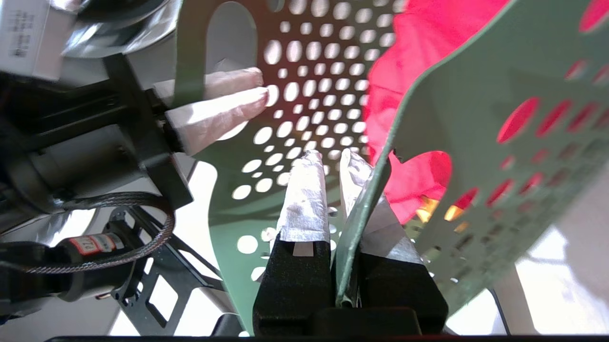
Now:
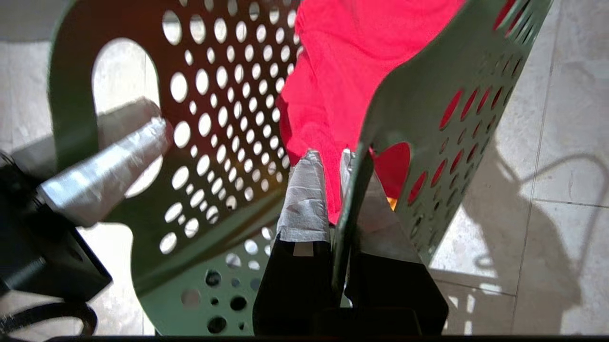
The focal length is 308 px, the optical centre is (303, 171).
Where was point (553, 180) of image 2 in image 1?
out of view
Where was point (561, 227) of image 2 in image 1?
out of view
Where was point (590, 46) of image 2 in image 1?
out of view
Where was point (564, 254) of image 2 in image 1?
out of view
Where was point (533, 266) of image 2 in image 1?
out of view
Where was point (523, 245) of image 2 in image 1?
out of view
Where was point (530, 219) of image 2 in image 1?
out of view
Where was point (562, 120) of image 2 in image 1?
out of view
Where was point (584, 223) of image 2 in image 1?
out of view
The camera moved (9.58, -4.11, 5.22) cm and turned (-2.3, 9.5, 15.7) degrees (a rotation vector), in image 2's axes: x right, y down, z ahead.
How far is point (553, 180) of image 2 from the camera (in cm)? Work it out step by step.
Same point in image 1: out of view, so can't triangulate
Depth by eye ~ 59.8 cm
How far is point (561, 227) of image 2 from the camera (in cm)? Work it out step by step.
Same point in image 1: out of view, so can't triangulate
Depth by eye ~ 59.3 cm
